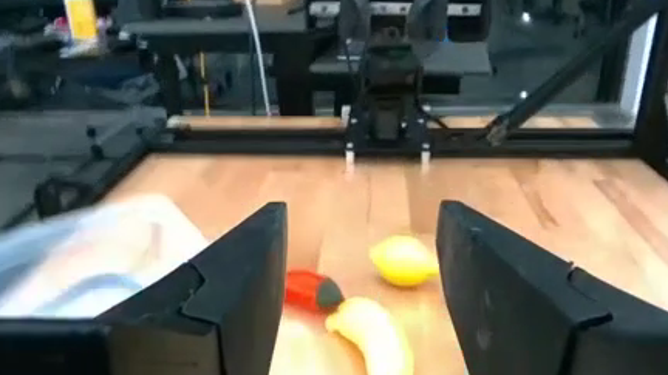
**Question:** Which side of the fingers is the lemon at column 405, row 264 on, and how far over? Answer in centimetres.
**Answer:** About 6.4 cm to the right.

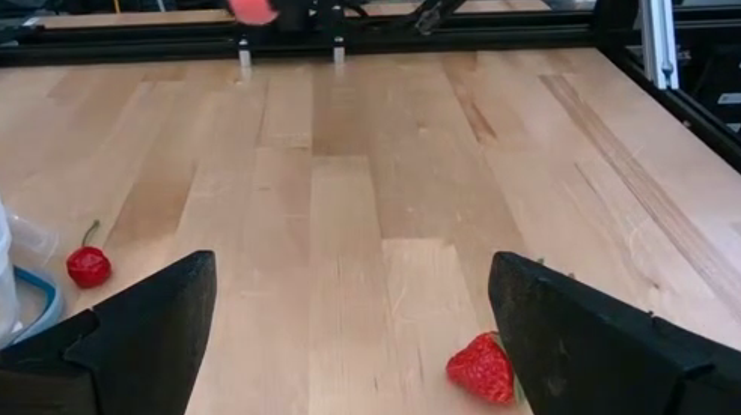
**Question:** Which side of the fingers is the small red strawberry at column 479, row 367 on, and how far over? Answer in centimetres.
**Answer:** About 6.9 cm to the right.

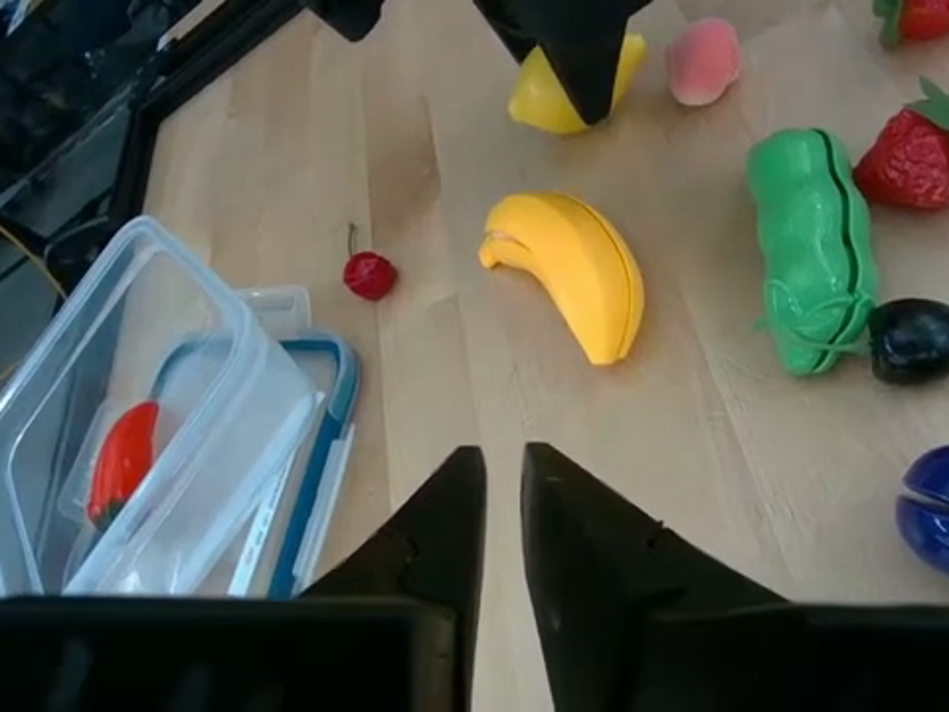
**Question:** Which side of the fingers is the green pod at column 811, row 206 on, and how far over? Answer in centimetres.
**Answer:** About 10.5 cm to the right.

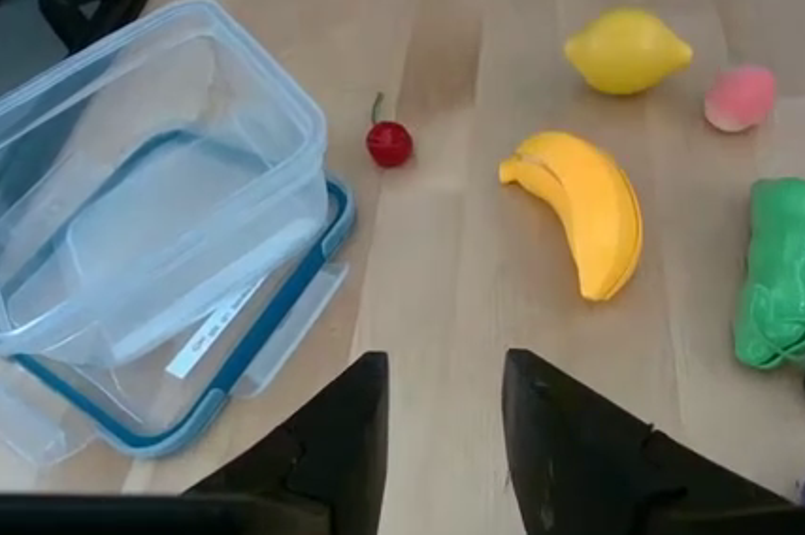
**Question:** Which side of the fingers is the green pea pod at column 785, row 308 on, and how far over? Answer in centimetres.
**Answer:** About 13.7 cm to the right.

